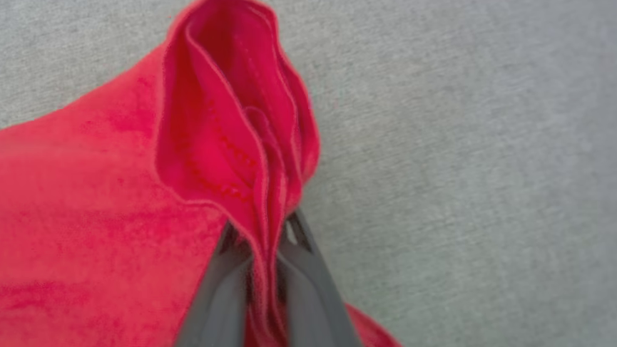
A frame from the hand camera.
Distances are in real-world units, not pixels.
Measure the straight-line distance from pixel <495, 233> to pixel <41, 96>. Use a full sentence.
A straight line from pixel <495, 233> to pixel <41, 96> would be 8.0 inches long.
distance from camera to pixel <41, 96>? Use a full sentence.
From the viewpoint of this photo, pixel <41, 96> is 5.6 inches away.
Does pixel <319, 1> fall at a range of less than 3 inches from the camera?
no
